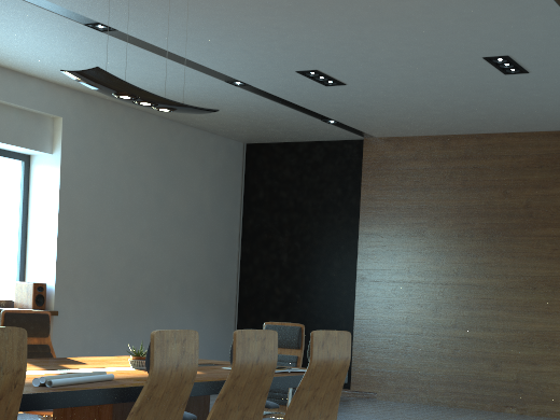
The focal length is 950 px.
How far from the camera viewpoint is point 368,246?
13565 millimetres

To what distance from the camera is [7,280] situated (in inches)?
464

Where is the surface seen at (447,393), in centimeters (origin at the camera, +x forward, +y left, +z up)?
(1265, -226, -248)

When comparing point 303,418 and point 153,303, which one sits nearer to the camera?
point 303,418

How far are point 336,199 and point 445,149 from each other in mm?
1852

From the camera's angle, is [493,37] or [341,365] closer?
[341,365]

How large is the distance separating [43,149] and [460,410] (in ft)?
20.0

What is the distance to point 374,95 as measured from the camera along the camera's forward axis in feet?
36.4

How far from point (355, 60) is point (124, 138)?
4.20 meters

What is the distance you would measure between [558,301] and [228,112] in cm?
490

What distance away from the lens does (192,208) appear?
13.9 m

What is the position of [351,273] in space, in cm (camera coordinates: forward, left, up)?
(1378, -103, -90)

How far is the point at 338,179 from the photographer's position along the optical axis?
46.2 feet

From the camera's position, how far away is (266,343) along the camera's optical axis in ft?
17.1

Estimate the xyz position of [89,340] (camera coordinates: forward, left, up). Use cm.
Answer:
(1216, 237, -165)

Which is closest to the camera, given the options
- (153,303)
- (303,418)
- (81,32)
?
(303,418)

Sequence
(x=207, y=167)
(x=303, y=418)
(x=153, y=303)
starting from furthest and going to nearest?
(x=207, y=167), (x=153, y=303), (x=303, y=418)

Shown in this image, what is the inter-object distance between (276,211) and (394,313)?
2.57m

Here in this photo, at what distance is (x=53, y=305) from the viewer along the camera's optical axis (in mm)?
11694

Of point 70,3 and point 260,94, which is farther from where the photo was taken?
point 260,94

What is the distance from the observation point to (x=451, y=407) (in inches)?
494

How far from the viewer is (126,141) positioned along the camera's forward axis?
42.1 ft

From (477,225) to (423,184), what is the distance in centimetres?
100
